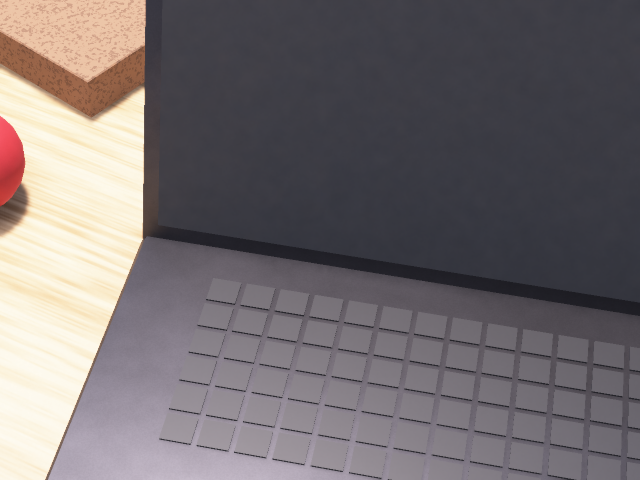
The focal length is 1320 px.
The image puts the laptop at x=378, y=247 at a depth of 727 mm.
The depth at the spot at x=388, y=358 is 693 mm.
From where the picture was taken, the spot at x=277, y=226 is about 731 mm away.
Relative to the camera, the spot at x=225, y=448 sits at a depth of 647 mm.
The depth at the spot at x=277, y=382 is 677 mm.
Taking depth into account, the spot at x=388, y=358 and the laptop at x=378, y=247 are 67 mm apart.
